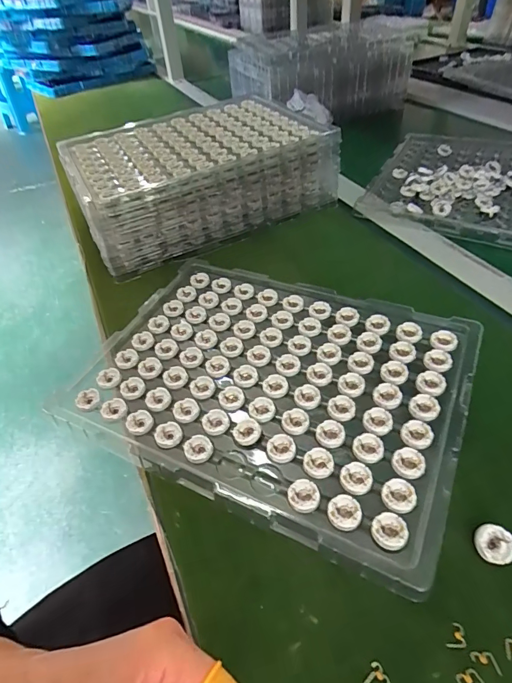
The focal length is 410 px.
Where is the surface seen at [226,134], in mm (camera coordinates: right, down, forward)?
(-43, -300, 590)

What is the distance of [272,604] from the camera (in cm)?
26.4

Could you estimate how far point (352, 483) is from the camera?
306 mm

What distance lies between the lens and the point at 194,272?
50.6cm

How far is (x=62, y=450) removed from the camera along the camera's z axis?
1192mm

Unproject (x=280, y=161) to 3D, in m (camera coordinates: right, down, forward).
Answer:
(0.032, -0.238, 0.538)

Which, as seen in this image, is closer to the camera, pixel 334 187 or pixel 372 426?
pixel 372 426

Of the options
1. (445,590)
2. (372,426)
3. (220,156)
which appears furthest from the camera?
(220,156)

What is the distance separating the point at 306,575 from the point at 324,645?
0.039 m

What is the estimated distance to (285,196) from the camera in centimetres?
57.3

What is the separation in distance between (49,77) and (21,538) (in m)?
1.358

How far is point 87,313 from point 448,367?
151.9 centimetres

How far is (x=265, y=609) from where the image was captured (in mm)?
263

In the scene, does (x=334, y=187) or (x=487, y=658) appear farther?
(x=334, y=187)

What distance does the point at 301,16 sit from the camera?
1.272 meters

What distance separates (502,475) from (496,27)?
5.168 feet

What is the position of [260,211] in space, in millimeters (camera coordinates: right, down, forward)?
(6, -182, 570)

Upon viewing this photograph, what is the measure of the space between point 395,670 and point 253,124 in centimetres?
63.3

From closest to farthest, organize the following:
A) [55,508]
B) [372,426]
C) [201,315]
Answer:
[372,426] < [201,315] < [55,508]

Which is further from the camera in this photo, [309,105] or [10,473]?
[10,473]

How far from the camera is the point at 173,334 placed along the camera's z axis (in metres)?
0.439

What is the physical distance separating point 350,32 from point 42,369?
4.601ft

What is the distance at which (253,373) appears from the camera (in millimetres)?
389
